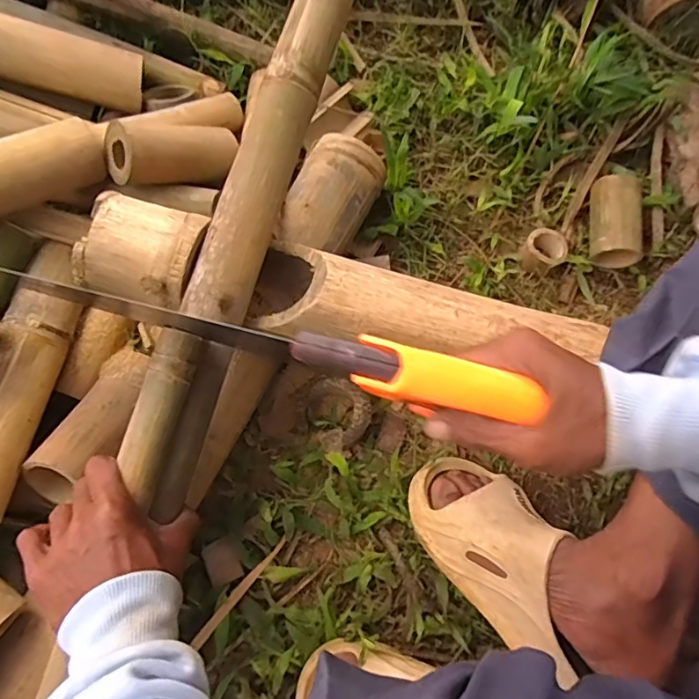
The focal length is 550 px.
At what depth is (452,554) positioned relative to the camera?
0.50 m

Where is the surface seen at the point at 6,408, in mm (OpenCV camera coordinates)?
(-290, 49, 465)

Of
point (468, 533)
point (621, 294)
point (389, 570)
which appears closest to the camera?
point (468, 533)

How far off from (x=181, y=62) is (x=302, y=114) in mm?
291

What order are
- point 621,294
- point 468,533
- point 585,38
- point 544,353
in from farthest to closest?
point 585,38, point 621,294, point 468,533, point 544,353

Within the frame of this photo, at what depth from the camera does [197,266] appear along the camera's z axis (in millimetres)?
453

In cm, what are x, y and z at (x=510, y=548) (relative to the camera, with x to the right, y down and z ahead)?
(13.7, 17.0, 46.9)

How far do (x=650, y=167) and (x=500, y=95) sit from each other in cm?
21.2

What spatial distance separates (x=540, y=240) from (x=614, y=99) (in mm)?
200

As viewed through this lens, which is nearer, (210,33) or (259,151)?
(259,151)

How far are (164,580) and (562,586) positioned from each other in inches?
12.16

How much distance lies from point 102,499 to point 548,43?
76.8 centimetres

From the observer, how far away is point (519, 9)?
2.473 feet

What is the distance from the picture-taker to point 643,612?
16.54 inches

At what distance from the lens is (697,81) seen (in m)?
0.71

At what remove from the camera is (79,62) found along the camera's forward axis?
58.2cm

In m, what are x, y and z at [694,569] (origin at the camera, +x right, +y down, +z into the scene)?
(0.261, 0.166, 0.417)

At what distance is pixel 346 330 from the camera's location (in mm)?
467

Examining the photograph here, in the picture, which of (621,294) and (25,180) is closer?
(25,180)

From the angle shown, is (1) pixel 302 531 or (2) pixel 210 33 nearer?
(1) pixel 302 531

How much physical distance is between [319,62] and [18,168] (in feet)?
0.95

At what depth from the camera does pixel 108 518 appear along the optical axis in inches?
14.63

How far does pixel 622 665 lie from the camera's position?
422mm
